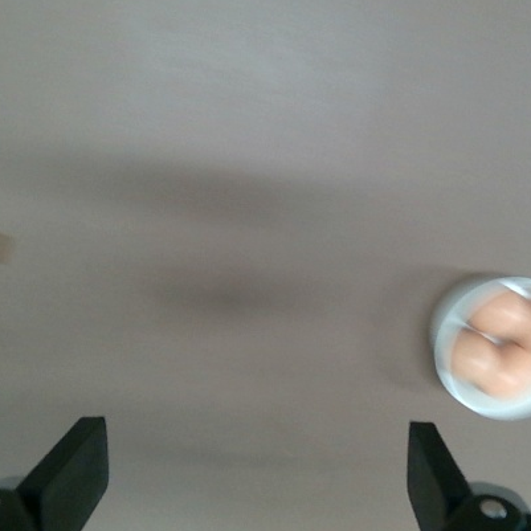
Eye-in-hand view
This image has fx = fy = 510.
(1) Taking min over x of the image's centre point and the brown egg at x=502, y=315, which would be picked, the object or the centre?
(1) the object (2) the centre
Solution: (2)
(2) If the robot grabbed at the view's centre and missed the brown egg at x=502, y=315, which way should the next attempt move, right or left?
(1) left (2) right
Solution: (2)
